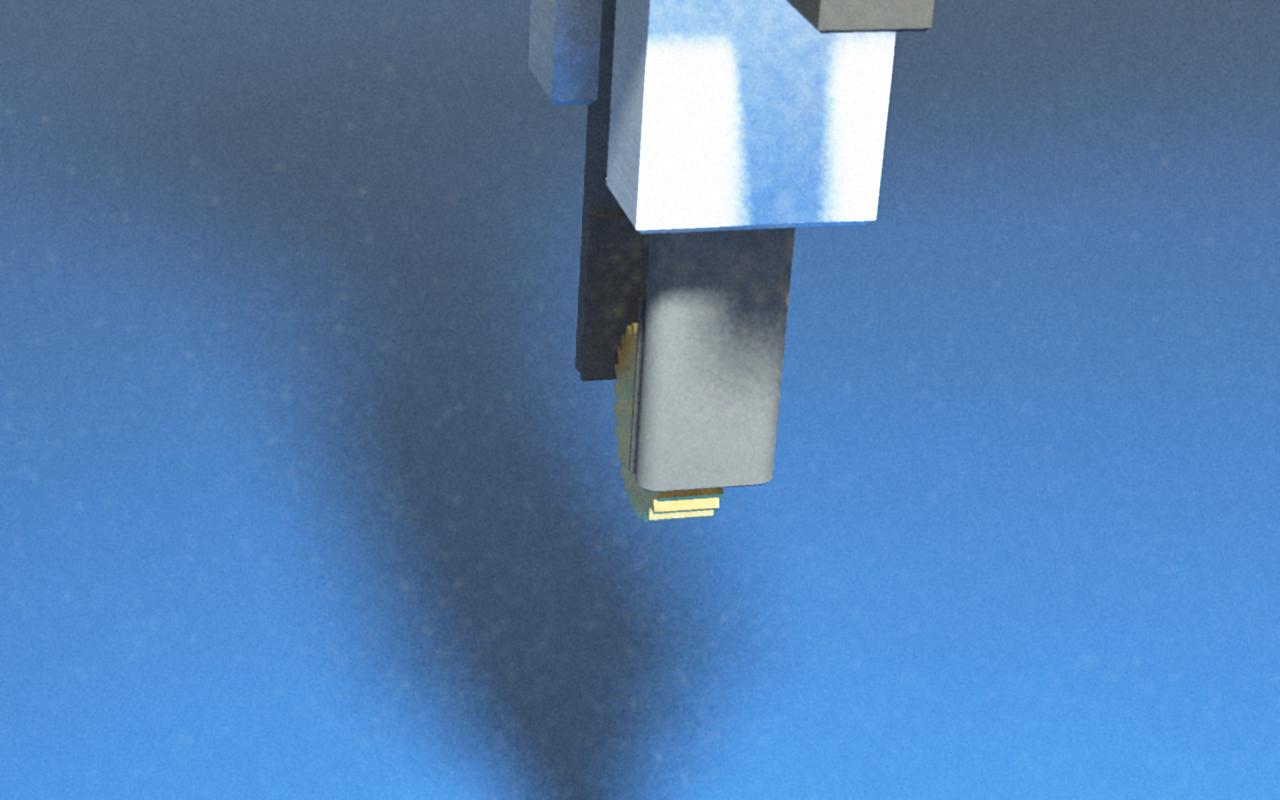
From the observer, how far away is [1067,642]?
550 millimetres

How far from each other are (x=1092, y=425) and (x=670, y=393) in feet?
1.31

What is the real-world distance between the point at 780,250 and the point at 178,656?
28.2cm

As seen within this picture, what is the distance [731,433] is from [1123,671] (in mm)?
236

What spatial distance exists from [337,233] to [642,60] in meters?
0.67

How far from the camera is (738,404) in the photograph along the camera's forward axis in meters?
0.33

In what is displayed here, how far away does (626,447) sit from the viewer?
355 millimetres

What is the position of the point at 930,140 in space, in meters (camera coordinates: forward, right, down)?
(1.097, 0.134, -0.120)

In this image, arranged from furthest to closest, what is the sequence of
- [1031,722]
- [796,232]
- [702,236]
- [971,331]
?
[796,232] → [971,331] → [1031,722] → [702,236]

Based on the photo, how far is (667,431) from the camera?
0.32 metres

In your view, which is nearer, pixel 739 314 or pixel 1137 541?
pixel 739 314

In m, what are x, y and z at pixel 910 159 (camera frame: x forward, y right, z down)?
(1.058, 0.120, -0.107)

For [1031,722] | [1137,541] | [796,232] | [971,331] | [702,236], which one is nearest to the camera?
[702,236]

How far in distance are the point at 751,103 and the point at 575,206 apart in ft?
2.28

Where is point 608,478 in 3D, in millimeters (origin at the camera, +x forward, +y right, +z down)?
(666, -9, 22)

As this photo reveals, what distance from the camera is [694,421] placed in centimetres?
32.4

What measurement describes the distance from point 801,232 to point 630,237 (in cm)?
58.9

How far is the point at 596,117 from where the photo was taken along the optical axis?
343 millimetres

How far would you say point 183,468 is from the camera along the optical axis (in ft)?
2.24

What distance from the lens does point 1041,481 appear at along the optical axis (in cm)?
65.5

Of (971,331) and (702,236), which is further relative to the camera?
(971,331)

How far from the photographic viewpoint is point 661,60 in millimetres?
288
